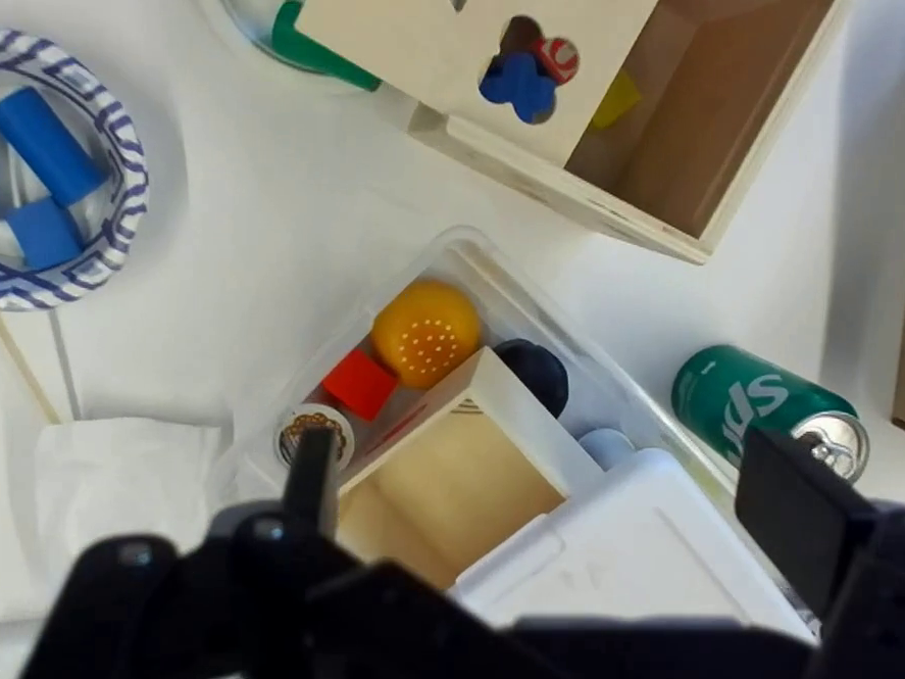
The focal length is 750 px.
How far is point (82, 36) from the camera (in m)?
0.420
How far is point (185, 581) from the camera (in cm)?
11.0
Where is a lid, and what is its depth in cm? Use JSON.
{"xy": [422, 44], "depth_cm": 32.2}
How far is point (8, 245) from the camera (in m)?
0.444
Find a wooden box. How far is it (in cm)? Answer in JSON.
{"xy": [649, 177], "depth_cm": 43.1}
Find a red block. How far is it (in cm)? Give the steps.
Position in the image: (359, 381)
Opposite edges: (337, 365), (384, 403)
Size in pixels = √((384 - 337)² + (403 - 365)²) = 60 px
Actual size ≈ 3.7 cm
Distance from the camera = focal length × actual size / size in pixels = 750 × 3.7 / 60 = 46.2 cm
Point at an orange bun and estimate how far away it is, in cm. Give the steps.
Position in the image: (426, 330)
Opposite edges: (387, 367), (467, 296)
Size in pixels = √((467 - 387)² + (367 - 296)²) = 107 px
Actual size ≈ 6.7 cm
Distance from the camera = focal length × actual size / size in pixels = 750 × 6.7 / 107 = 47.0 cm
